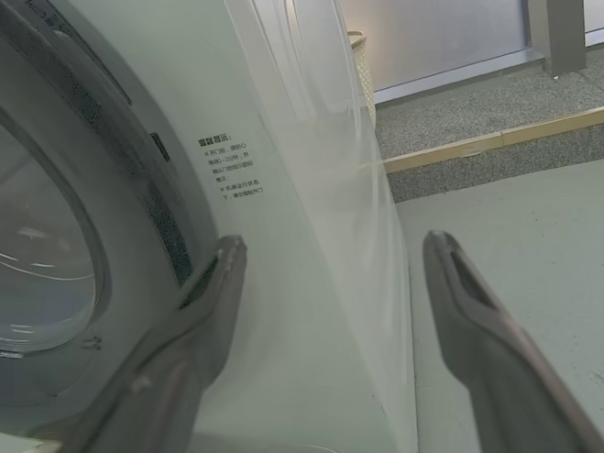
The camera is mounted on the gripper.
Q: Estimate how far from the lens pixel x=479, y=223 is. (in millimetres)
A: 877mm
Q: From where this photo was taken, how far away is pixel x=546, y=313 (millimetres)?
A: 663mm
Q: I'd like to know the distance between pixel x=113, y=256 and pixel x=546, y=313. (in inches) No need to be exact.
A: 24in
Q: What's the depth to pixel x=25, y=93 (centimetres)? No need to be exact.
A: 25cm
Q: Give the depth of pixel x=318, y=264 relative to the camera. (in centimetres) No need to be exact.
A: 33cm
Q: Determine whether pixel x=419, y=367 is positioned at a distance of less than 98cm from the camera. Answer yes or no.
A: Yes
